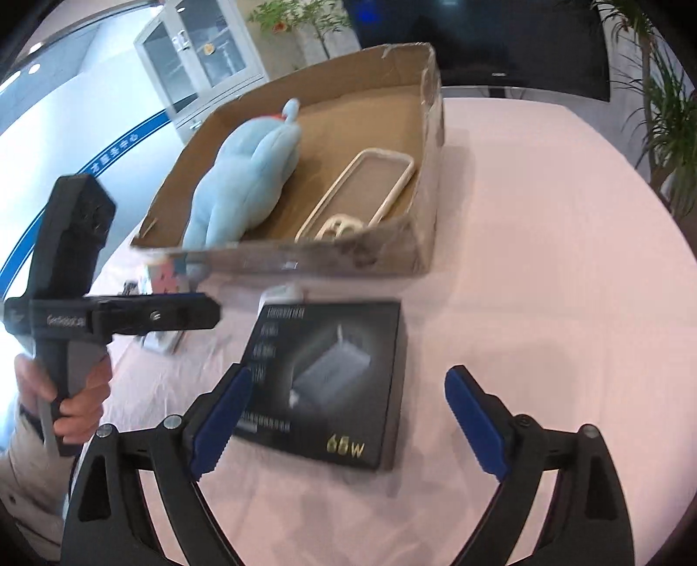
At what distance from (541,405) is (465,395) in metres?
0.09

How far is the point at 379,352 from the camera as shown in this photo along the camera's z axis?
0.14 m

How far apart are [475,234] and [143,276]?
0.38m

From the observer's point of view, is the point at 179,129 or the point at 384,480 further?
the point at 179,129

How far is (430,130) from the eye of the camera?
18.5 cm

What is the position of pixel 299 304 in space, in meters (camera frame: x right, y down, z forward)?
(-0.031, 0.012, 0.179)

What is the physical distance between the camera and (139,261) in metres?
0.49

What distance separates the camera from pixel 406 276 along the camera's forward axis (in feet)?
0.73

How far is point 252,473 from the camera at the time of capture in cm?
14.8

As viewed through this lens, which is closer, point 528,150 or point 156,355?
point 156,355

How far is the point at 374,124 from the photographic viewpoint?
31.6 centimetres

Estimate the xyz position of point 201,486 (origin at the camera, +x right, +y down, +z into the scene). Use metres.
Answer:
(-0.115, 0.159, 0.145)

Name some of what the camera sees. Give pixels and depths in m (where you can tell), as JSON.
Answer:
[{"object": "cream phone case", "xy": [362, 192], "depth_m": 0.272}, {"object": "light blue plush toy", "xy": [244, 183], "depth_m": 0.239}, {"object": "glass cabinet", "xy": [205, 52]}, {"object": "black charger box", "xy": [331, 375], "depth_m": 0.138}, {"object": "cardboard box", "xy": [429, 209]}]

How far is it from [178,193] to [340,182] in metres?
0.31

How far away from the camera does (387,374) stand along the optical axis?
12.9 cm

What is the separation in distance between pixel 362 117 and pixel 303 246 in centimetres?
26.5

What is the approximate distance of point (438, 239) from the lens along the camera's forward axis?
24.6cm

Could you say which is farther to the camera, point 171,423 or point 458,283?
point 458,283
